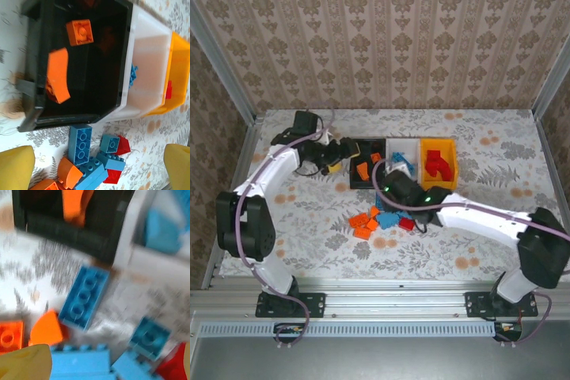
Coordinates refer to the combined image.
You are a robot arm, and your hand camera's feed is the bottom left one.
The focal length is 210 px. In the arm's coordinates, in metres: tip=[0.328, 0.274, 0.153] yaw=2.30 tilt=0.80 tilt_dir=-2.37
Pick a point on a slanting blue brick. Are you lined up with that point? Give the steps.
Slanting blue brick: pixel (83, 297)
Going straight down, the gripper lands at: (121, 352)
Gap right in the picture ≈ -0.040 m
Gap up in the picture ≈ 0.054 m
Picture right, in the arm's axes = (cos(yaw), sin(yaw)) = (cos(2.30), sin(2.30)) = (-0.666, 0.746)
Picture up, in the arm's axes = (-sin(yaw), cos(yaw)) = (-0.746, -0.666)
Move = gap right * picture right + gap up * picture up = -0.040 * (-0.666, 0.746) + 0.054 * (-0.746, -0.666) = (-0.014, -0.066) m
Target = tip + move = (0.328, 0.274) + (-0.014, -0.066) = (0.314, 0.208) m
Distance to move = sqrt((-0.014)^2 + (-0.066)^2) = 0.067 m
Lined up (within 0.02 m)? 0.067 >= 0.02, so no
